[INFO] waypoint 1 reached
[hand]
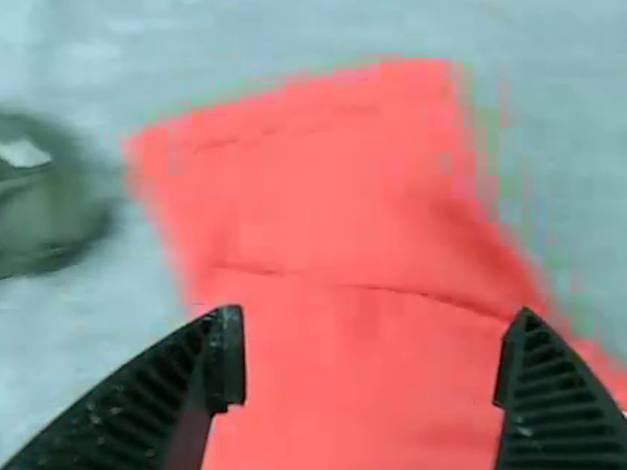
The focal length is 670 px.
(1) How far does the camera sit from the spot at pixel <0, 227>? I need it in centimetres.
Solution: 27.7 centimetres.
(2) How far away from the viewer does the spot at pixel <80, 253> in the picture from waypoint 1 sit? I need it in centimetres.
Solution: 30.3 centimetres.
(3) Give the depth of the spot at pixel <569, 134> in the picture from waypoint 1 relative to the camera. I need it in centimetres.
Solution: 34.5 centimetres.
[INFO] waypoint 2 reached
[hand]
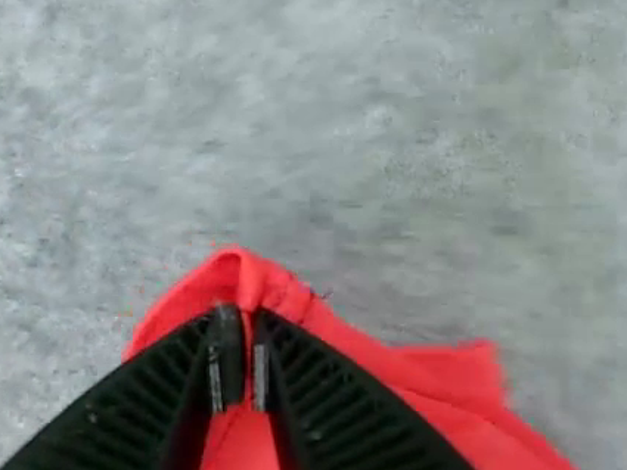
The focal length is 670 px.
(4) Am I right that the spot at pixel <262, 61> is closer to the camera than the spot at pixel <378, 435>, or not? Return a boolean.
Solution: False
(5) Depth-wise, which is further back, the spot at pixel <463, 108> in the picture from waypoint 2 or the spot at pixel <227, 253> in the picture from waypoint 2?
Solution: The spot at pixel <463, 108> in the picture from waypoint 2.
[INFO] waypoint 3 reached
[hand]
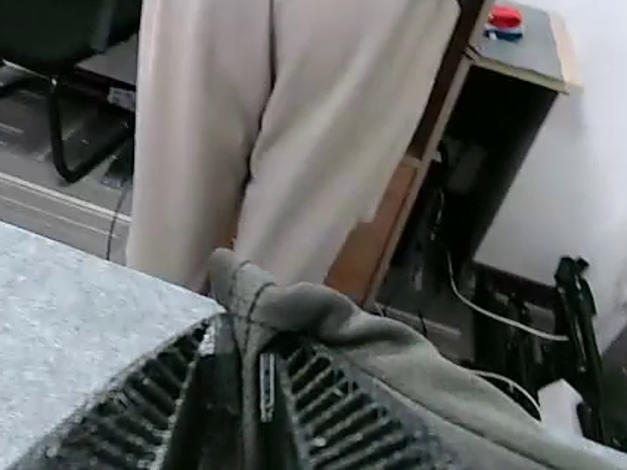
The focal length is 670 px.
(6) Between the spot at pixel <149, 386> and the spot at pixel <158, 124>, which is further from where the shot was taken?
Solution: The spot at pixel <158, 124>.
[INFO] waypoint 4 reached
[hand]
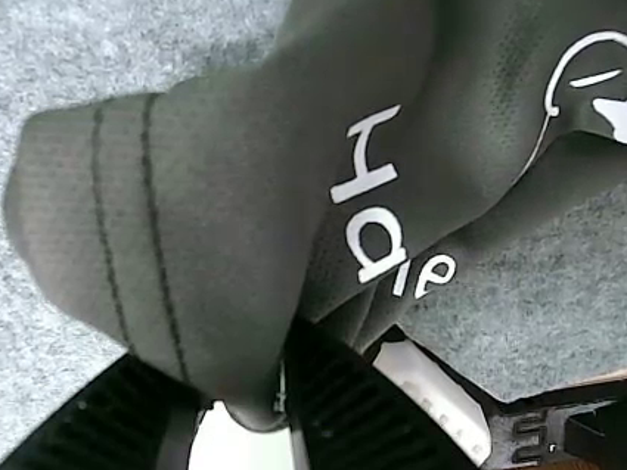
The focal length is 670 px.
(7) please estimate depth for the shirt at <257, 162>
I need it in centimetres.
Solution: 9.9 centimetres.
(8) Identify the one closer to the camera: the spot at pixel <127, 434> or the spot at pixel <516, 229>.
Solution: The spot at pixel <127, 434>.
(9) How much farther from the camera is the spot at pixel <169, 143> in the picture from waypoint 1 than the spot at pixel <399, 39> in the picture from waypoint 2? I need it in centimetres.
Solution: 12.9 centimetres.
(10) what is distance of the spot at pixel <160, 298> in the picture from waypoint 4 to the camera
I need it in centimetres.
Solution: 9.9 centimetres.
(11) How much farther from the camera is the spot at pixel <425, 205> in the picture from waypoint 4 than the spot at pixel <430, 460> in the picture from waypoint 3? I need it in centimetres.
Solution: 6.9 centimetres.
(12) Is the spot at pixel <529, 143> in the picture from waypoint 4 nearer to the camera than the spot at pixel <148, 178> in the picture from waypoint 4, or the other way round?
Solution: The spot at pixel <148, 178> in the picture from waypoint 4.
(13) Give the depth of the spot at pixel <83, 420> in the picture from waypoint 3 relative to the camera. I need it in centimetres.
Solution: 9.6 centimetres.
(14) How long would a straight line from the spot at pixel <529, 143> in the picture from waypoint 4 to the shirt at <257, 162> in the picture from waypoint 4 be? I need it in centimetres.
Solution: 9.0 centimetres.
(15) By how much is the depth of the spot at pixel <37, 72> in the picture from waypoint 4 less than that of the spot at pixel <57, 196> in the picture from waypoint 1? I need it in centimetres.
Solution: 10.7 centimetres.
